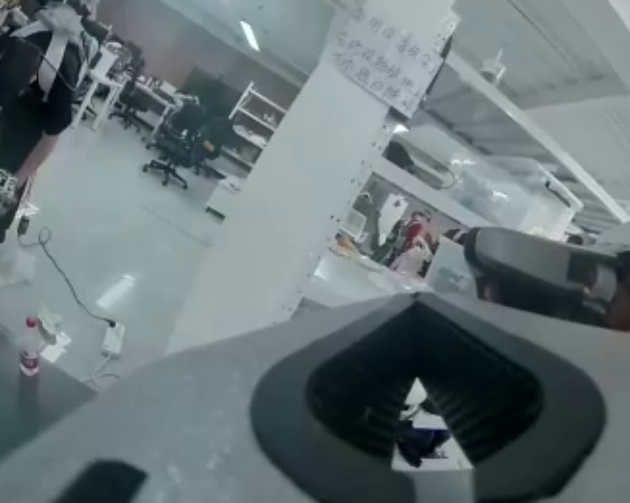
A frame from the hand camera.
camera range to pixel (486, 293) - 19 cm
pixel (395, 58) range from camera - 62 cm
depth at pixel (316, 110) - 66 cm
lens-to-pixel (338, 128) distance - 68 cm
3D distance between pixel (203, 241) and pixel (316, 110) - 273 cm
